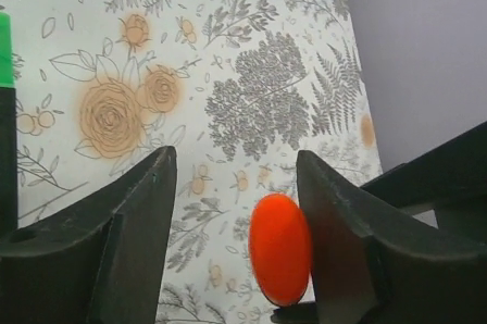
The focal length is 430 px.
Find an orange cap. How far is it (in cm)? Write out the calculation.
Pixel: (281, 235)
Endpoints: (280, 195), (280, 306)
Apparent span = 306 - 195 = 111 px
Actual span ≈ 3.0 cm
Depth = focal length * actual span / apparent span = 430 * 3.0 / 111 = 11.6 cm
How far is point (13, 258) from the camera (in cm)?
4.4
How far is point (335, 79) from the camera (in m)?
0.466
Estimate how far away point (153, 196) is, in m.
0.112
